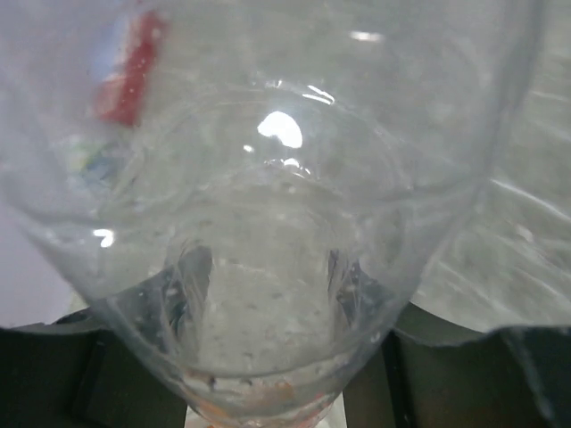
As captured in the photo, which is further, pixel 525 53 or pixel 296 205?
pixel 296 205

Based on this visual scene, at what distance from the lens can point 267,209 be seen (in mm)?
382

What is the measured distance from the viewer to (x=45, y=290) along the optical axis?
531 mm

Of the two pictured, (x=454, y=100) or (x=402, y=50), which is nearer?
(x=454, y=100)

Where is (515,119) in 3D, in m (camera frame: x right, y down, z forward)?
(0.185, -0.077, 0.277)

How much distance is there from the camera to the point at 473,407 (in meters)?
0.043

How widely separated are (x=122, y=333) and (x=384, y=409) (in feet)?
0.181

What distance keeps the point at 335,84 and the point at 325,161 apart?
9.4 cm

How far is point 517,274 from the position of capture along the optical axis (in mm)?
258

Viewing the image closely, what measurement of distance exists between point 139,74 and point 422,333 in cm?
57.2

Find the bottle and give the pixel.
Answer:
(285, 223)

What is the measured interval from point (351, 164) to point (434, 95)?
11.0cm

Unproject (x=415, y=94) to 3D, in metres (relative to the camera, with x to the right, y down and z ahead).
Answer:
(0.121, -0.113, 0.322)

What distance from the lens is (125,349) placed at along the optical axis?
0.069 metres

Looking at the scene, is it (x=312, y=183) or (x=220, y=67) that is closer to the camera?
(x=312, y=183)

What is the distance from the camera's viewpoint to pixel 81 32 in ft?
1.699

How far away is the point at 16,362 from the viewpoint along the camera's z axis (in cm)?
4.5

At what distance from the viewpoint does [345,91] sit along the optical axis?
15.84 inches
